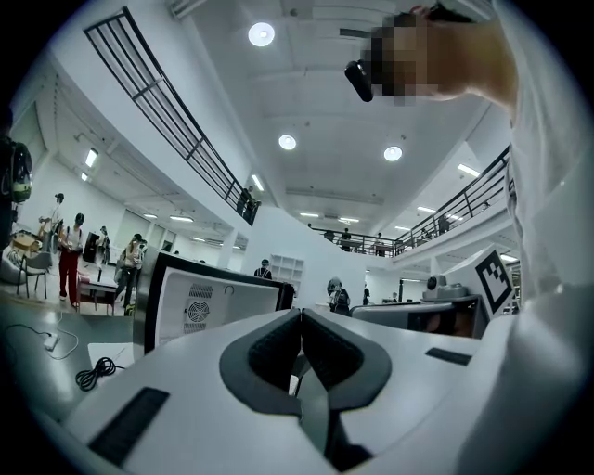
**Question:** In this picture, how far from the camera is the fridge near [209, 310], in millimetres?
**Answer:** Roughly 457 mm from the viewpoint.

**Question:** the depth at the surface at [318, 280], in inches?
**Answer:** 154.4 in, roughly.

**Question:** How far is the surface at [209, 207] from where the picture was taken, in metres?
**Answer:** Depth: 2.850 m.

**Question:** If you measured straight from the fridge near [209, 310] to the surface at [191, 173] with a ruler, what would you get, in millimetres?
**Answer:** That's roughly 2953 mm.

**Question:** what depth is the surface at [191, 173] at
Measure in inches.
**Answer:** Approximately 87.2 in.

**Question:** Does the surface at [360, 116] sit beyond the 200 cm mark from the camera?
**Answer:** Yep

